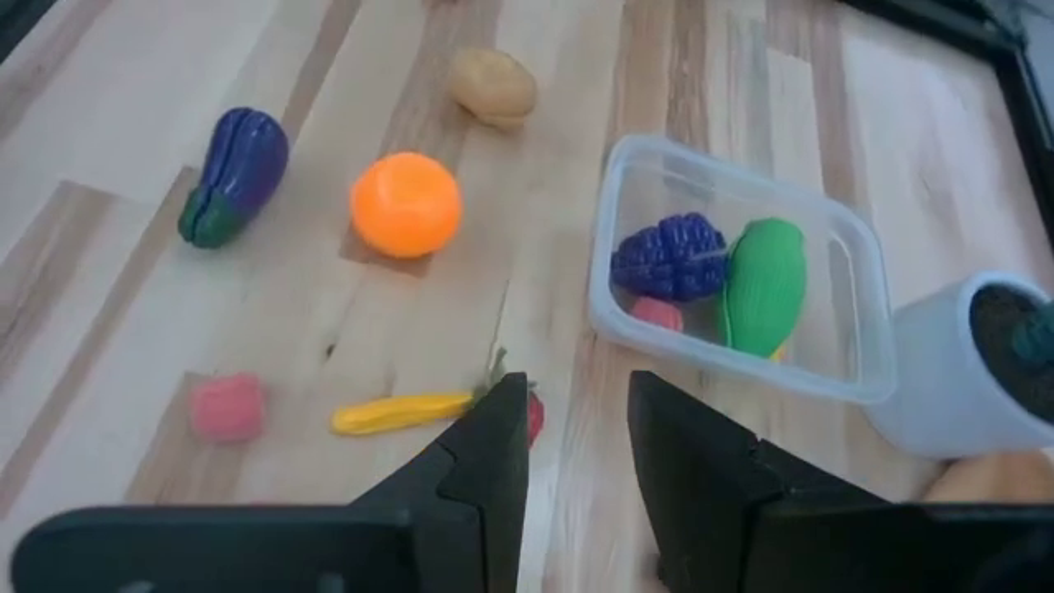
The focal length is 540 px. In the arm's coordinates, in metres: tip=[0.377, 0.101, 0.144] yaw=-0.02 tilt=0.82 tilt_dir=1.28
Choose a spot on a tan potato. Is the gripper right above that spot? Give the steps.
Tan potato: at (491, 83)
Where the gripper would land: (458, 472)
Error right in the image ≈ 0.004 m
Error up in the image ≈ 0.213 m
Image right, in the arm's axes = (cos(yaw), sin(yaw)) = (cos(-0.02), sin(-0.02)) = (1.000, -0.020)
Image up, in the arm's axes = (-sin(yaw), cos(yaw)) = (0.020, 1.000)
Move = error right × image right + error up × image up = 0.004 × (1.000, -0.020) + 0.213 × (0.020, 1.000) = (0.008, 0.213) m
New position = tip + move = (0.377, 0.101) + (0.008, 0.213) = (0.385, 0.314) m
Length of the move = √(0.008² + 0.213²) = 0.213 m
Lined up (within 0.02 m)? 0.213 ≥ 0.02, so no
